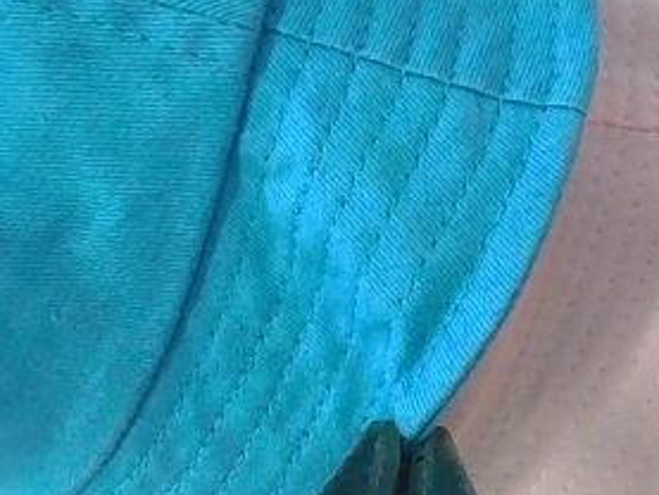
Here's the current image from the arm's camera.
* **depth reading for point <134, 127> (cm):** 16.0
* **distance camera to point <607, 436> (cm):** 16.7
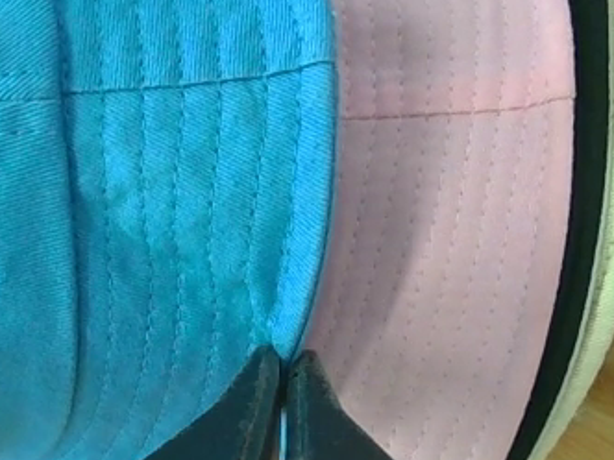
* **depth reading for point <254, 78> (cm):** 13.7
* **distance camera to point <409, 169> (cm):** 15.3
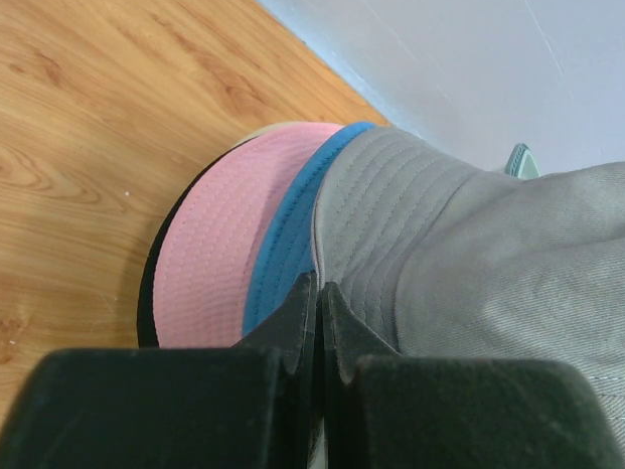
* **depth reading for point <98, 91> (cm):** 29.9
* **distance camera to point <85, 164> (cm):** 27.6
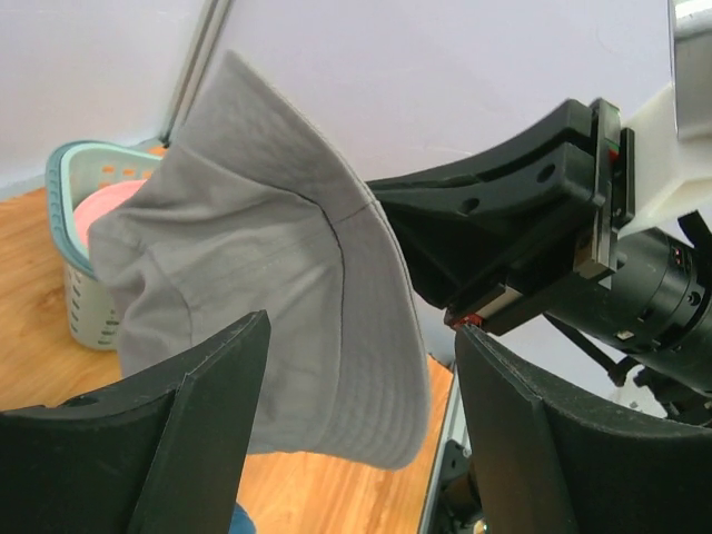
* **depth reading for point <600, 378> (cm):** 80.1
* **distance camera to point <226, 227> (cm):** 19.7
